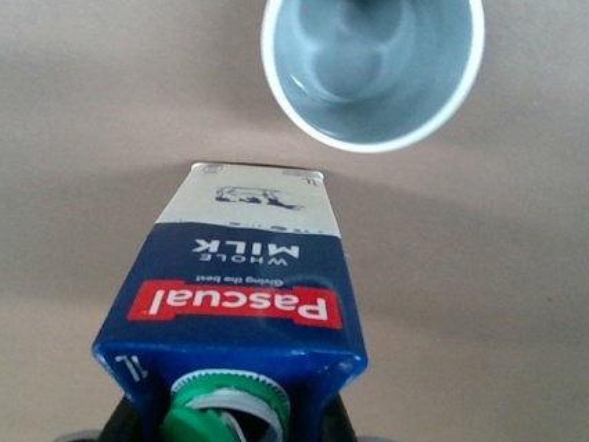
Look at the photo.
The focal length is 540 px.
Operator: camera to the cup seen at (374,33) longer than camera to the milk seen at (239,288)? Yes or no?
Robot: yes
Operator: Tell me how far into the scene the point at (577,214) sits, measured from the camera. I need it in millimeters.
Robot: 314 millimetres
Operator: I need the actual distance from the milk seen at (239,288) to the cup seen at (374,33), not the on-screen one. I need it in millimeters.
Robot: 184 millimetres
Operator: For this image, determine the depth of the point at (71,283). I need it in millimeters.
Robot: 333 millimetres
